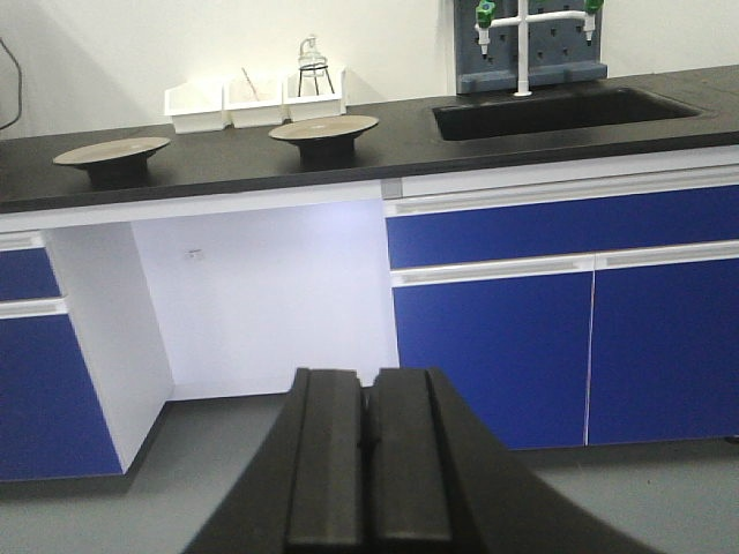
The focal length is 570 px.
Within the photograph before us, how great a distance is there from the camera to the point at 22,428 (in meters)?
1.302

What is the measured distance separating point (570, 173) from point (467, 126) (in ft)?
1.764

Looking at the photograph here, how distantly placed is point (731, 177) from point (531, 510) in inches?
45.80

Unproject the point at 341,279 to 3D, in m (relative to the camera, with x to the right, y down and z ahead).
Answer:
(-0.073, 0.055, 1.530)

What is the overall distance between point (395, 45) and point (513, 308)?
2.954 feet

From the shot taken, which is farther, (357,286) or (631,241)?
(357,286)

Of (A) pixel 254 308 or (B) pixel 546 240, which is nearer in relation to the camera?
(B) pixel 546 240

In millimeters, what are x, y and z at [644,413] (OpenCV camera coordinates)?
(589, 329, 1228)

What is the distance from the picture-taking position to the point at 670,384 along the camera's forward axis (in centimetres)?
119.8

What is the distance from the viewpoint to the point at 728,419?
4.022ft

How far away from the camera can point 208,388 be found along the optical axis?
168.5cm

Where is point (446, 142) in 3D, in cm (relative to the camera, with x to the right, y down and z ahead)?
(15.4, -23.2, 113.4)

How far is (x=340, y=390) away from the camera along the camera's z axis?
103 millimetres

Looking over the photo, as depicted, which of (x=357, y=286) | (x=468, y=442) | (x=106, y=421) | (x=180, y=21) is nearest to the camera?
(x=468, y=442)

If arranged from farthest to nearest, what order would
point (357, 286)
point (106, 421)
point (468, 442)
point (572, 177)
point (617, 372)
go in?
point (357, 286), point (106, 421), point (617, 372), point (572, 177), point (468, 442)

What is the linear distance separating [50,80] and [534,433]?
1665 millimetres

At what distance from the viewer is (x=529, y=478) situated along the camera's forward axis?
7.8 centimetres

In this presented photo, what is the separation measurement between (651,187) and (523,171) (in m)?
0.238

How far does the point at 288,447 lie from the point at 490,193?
100.7cm

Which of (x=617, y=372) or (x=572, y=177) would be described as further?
(x=617, y=372)

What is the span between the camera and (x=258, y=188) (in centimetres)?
104.4

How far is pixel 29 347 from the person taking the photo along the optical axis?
1.220 metres

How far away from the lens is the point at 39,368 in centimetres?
124.0
